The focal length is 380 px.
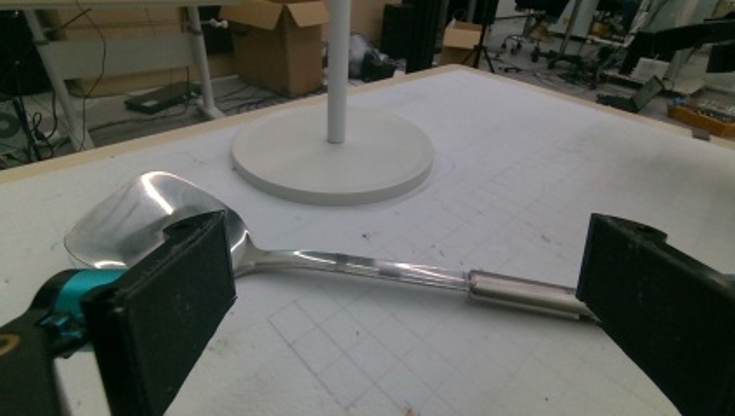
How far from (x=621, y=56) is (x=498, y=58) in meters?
0.994

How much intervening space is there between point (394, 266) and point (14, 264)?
0.822 feet

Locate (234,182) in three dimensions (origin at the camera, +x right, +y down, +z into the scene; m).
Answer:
(-0.121, -0.023, 0.343)

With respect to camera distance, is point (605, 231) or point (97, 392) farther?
point (97, 392)

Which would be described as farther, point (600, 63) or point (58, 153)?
point (600, 63)

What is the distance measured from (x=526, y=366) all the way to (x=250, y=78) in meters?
2.598

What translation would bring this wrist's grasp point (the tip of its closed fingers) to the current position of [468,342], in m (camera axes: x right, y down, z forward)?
(0.049, 0.071, 0.105)

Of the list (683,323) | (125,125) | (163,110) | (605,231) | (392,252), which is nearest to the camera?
(683,323)

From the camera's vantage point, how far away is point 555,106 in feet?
1.909

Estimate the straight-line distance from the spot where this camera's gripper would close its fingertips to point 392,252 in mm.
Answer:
168

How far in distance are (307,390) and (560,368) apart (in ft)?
0.456

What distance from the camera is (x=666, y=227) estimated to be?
32.8 cm

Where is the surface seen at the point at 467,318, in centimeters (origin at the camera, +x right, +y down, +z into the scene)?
(6.2, 6.9, 23.3)

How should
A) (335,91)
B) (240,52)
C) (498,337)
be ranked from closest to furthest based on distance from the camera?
1. (498,337)
2. (335,91)
3. (240,52)

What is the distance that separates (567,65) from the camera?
342.7 centimetres

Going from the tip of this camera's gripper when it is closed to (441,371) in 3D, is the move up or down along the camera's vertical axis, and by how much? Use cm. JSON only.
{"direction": "down", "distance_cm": 8.1}

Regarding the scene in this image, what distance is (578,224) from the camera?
1.061 ft

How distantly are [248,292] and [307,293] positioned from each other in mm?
37

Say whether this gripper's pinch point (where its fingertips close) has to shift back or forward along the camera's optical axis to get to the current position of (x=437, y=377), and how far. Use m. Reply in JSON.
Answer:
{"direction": "forward", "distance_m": 0.087}

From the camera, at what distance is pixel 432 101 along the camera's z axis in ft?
1.829

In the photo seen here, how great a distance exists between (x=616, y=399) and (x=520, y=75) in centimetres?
333.4

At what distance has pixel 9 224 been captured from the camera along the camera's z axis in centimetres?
27.9

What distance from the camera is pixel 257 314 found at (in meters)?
0.226

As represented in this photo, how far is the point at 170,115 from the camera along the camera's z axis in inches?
78.67

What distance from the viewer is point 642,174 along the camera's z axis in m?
0.410

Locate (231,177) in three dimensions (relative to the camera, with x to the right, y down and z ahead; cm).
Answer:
(-12.7, -2.8, 35.0)

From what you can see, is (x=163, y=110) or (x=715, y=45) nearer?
(x=715, y=45)
